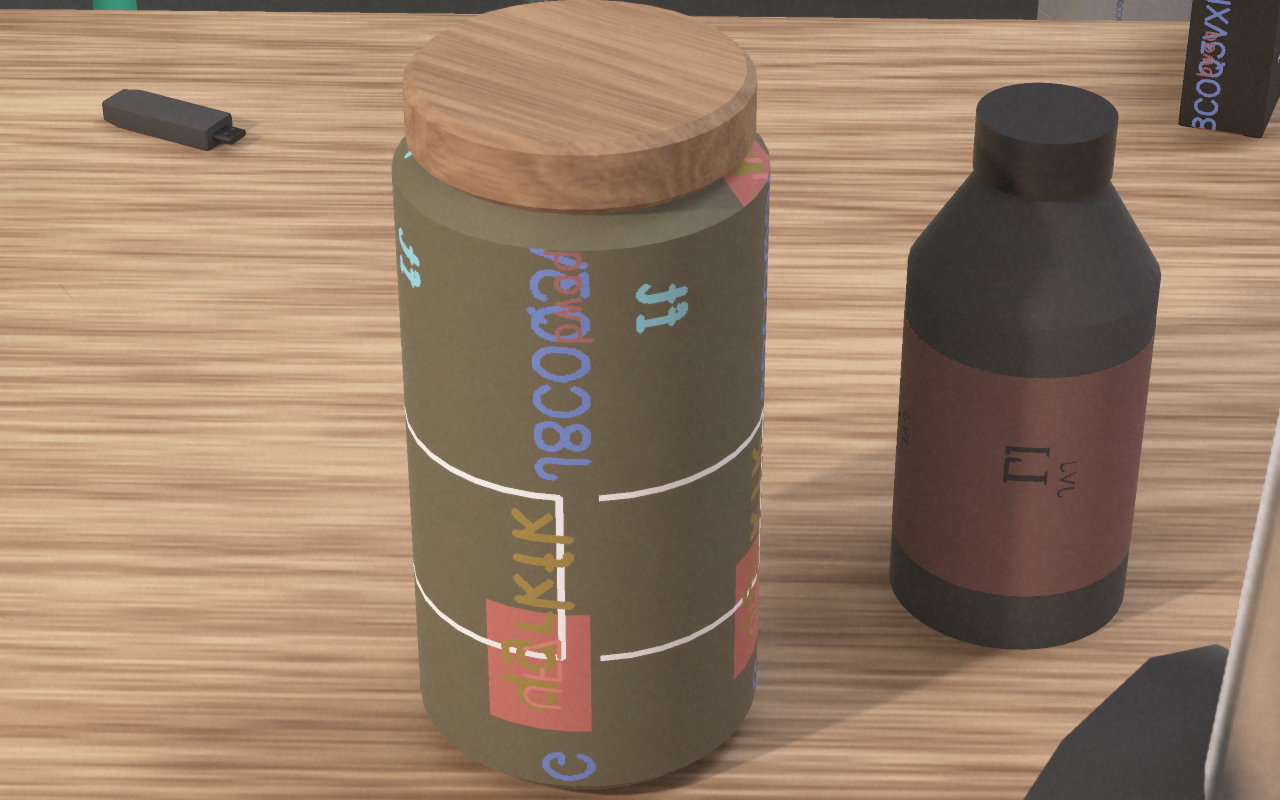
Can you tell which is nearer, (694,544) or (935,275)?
(694,544)

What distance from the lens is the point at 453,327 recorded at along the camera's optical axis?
510 mm

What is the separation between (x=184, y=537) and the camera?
2.119 feet

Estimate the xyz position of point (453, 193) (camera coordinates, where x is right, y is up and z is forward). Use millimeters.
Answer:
(-35, 39, 501)

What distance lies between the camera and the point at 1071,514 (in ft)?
1.934

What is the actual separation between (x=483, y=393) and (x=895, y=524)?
141 mm

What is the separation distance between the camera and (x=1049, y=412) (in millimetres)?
574

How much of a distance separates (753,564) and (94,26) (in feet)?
1.419

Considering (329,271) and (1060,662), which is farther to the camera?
(329,271)

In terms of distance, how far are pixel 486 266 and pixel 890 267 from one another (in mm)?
281

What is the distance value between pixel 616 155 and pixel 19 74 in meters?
0.438

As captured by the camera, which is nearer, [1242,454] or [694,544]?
[694,544]

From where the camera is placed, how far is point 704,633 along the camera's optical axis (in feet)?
1.800

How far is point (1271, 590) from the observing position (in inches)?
10.53

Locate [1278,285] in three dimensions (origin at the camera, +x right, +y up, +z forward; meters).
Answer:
(0.179, 0.032, 0.751)

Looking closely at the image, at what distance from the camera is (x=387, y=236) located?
77.6 centimetres

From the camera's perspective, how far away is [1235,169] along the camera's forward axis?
31.96 inches
